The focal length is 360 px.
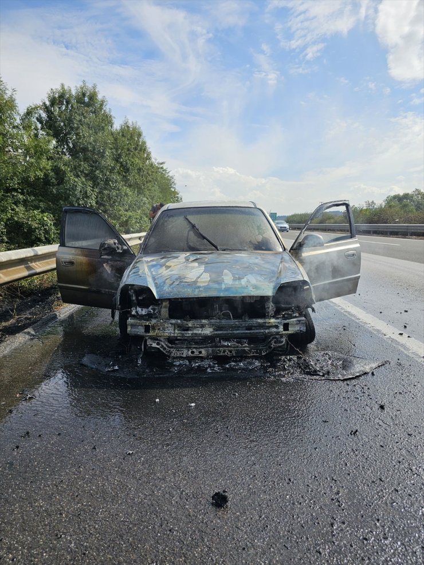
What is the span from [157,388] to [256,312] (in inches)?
42.4

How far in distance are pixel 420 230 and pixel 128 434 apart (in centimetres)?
2399

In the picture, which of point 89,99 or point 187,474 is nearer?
point 187,474

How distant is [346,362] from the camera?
3.47 meters

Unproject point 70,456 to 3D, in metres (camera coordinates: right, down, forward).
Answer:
(-0.81, 0.99, 2.08)

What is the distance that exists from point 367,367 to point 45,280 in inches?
238

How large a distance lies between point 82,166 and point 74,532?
1918 centimetres

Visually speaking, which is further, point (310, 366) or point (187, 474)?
point (310, 366)

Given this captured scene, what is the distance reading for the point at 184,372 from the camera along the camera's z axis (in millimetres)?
3248

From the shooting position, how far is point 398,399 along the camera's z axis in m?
2.71

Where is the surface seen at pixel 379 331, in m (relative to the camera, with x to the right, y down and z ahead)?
(2.05, 0.60, 4.46)

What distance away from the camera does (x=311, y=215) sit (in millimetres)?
4062

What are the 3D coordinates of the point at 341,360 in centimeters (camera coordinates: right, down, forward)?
(124, 75, 350)

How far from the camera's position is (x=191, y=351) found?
10.3ft

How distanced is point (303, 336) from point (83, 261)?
8.93ft

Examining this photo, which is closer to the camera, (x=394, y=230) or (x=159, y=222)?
(x=159, y=222)

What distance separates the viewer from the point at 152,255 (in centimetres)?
409

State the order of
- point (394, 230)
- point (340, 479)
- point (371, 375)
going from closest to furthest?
1. point (340, 479)
2. point (371, 375)
3. point (394, 230)

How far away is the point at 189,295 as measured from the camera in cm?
303

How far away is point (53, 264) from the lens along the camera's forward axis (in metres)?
5.98

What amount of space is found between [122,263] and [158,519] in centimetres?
309

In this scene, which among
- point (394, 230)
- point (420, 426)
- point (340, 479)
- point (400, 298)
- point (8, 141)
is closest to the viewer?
point (340, 479)

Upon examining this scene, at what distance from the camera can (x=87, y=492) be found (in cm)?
179
